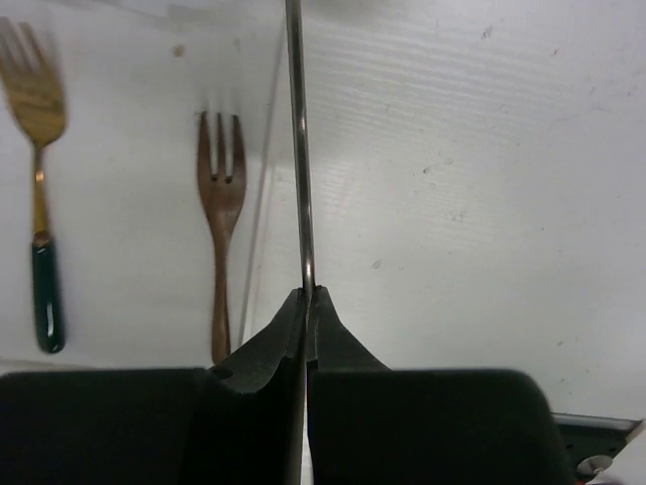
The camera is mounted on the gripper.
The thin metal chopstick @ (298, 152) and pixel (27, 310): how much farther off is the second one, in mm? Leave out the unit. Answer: 46
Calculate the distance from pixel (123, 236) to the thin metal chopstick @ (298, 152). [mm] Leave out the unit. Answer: 106
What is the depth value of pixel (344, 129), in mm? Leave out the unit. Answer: 189
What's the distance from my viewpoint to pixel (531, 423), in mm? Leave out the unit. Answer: 31
